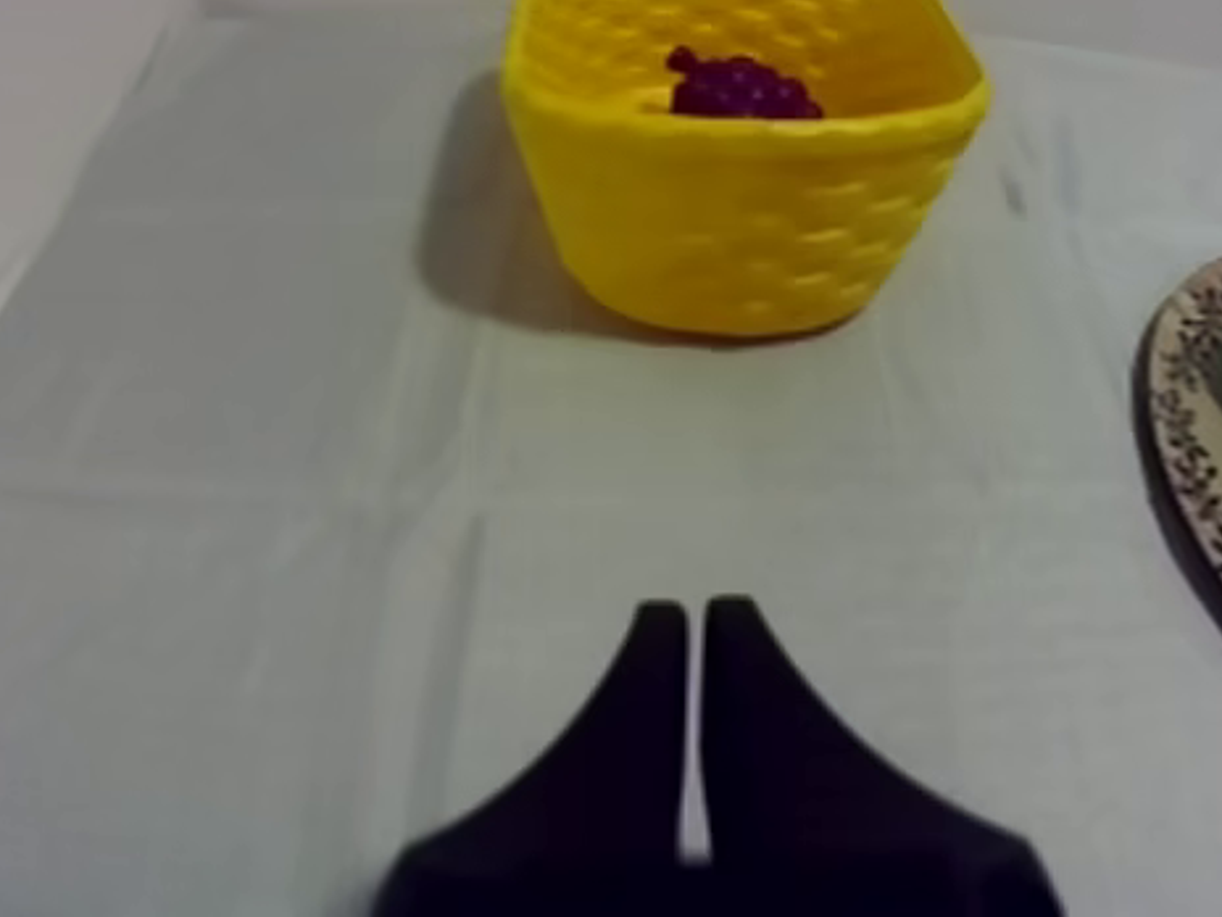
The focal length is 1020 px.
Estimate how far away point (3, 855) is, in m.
0.262
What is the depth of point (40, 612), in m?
0.325
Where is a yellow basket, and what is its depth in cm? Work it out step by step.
Location: (733, 222)
Edge pixels: (517, 131), (970, 131)
Size in pixels = 970 − 517 = 453 px
Actual size ≈ 16.8 cm
Depth = focal length × actual size / size in pixels = 1020 × 16.8 / 453 = 37.8 cm
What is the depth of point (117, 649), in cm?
31.9
